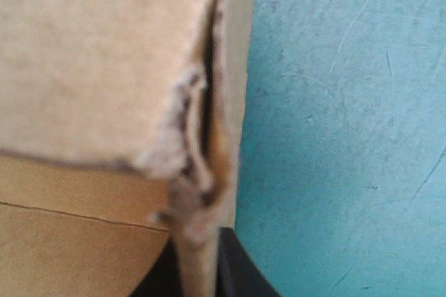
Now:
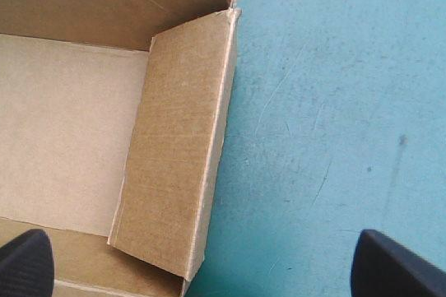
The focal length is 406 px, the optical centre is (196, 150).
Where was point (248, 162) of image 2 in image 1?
[312, 121]
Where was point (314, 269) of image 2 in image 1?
[405, 292]
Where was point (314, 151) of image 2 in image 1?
[431, 108]
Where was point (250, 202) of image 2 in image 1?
[312, 186]
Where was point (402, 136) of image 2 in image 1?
out of view
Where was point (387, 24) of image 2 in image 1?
out of view
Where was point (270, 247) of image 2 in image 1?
[338, 255]
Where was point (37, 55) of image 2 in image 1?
out of view
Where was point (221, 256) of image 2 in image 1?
[261, 262]
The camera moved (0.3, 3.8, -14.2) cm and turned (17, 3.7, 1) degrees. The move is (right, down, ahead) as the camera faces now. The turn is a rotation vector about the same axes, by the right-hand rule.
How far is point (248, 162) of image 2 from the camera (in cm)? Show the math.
Same point in image 1: (312, 121)
Lens distortion: small
With the camera's turn undone = (312, 121) rotated by (-17, -3.7, -1) degrees = (287, 241)
Shift in y = 241 - 162 = 79 px
Pixels from centre = 241 - 150 = 91 px
Depth = (focal length * move down - pixels from centre * move ahead) / shift = (406 * 3.8 - 91 * (-14.2)) / 79 = (1542.8 - (-1292.2)) / 79 = 2835 / 79 = 35.9 cm
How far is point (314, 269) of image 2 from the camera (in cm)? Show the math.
Same point in image 1: (405, 292)
Lens distortion: small
With the camera's turn undone = (405, 292) rotated by (-17, -3.7, -1) degrees = (408, 435)
Shift in y = 435 - 269 = 166 px
Pixels from centre = 435 - 150 = 285 px
Depth = (focal length * move down - pixels from centre * move ahead) / shift = (406 * 3.8 - 285 * (-14.2)) / 166 = (1542.8 - (-4047)) / 166 = 5589.8 / 166 = 33.7 cm
